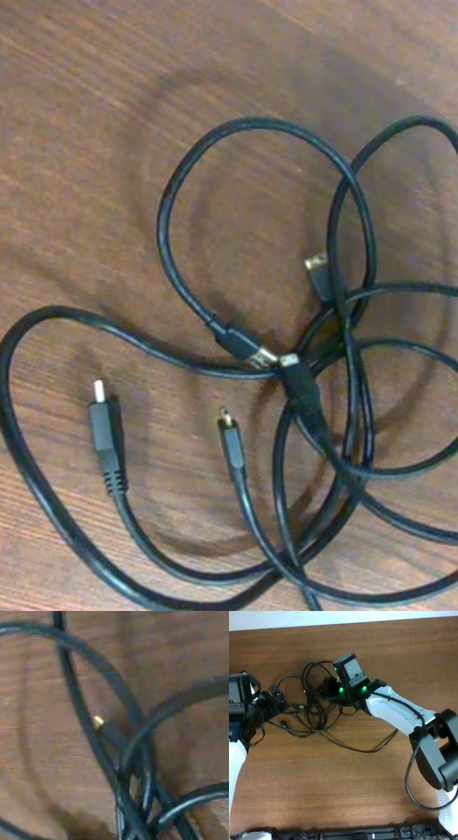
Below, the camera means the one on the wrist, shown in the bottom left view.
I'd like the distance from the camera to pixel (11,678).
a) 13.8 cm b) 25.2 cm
b)
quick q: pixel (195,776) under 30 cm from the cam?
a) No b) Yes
b)
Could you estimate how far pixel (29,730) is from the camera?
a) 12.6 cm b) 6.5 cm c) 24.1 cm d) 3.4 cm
c)
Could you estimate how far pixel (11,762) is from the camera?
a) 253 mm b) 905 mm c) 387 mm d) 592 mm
a)
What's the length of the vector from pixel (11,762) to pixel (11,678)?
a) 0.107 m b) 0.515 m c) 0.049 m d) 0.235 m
c)
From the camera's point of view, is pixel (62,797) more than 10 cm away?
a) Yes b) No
a)
